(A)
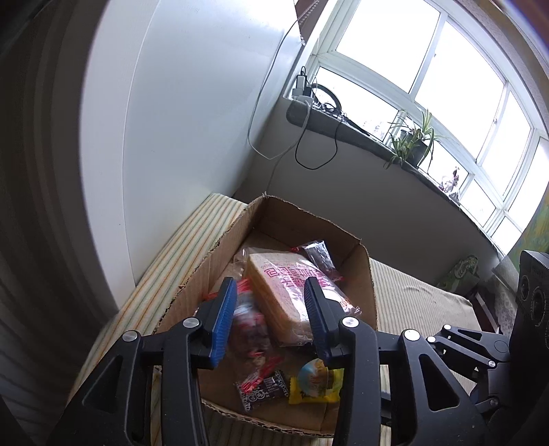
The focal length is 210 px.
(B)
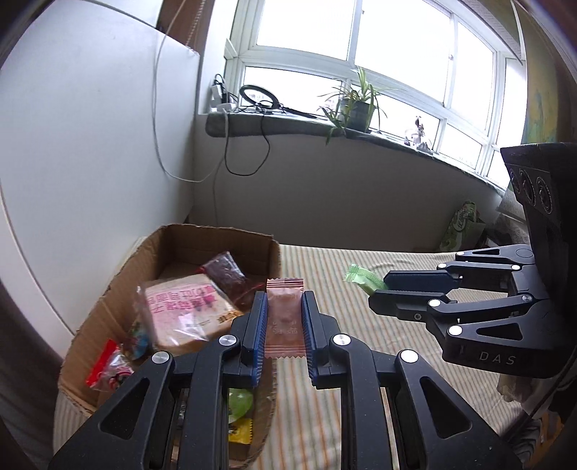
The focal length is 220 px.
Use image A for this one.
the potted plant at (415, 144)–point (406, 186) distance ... 16.3 centimetres
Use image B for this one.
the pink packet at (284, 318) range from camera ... 11.5 centimetres
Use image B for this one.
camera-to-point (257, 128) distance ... 61.8 centimetres
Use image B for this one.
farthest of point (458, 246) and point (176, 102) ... Point (458, 246)
